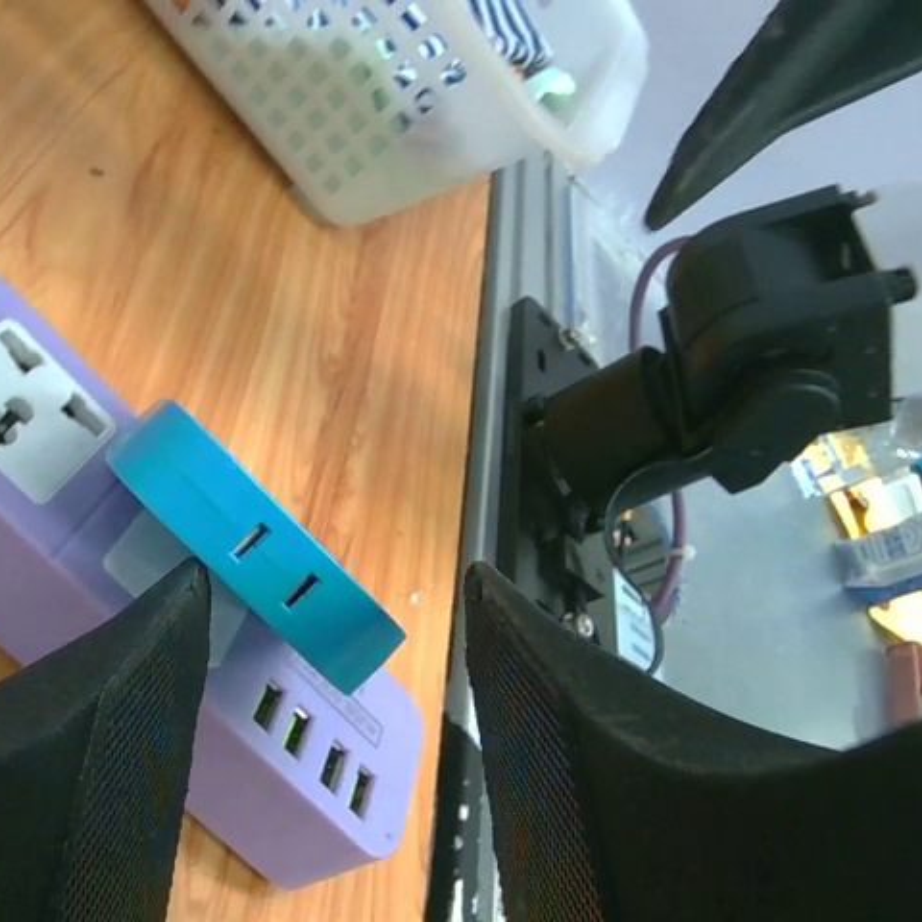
[request] Which way is the blue adapter plug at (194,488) from the fingertips, left or right, and how far? Give it in millimetres. Digits only. Use signs: + is left.
[reply] 24
[request] Current distance from fingertips to the purple power strip at (302,750)? Give it in millimetres. Digits only.
[reply] 55
